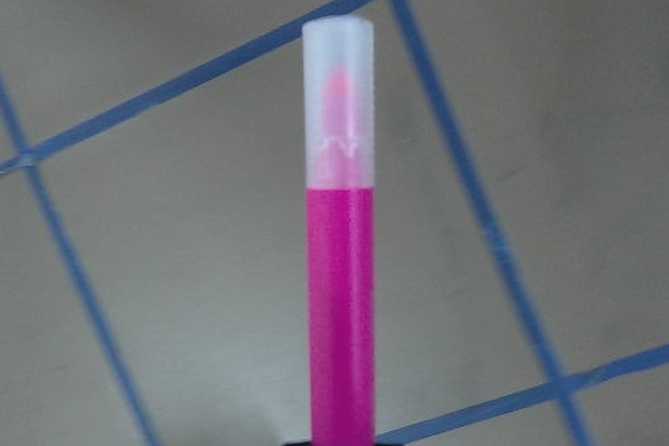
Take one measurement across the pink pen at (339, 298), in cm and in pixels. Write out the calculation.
Physical span ~ 1.4 cm
Edge pixels: (309, 299), (372, 298)
Span in pixels = sqrt((372 - 309)**2 + (299 - 298)**2) = 63 px
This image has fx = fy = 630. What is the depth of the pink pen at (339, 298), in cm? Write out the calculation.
Distance = focal length * physical span / span in pixels = 630 * 1.4 / 63 = 14.0 cm
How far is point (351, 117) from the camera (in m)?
0.13
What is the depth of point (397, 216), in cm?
35.4
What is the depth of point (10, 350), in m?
0.42
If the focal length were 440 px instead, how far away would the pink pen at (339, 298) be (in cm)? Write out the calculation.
Distance = focal length * physical span / span in pixels = 440 * 1.4 / 63 = 9.8 cm
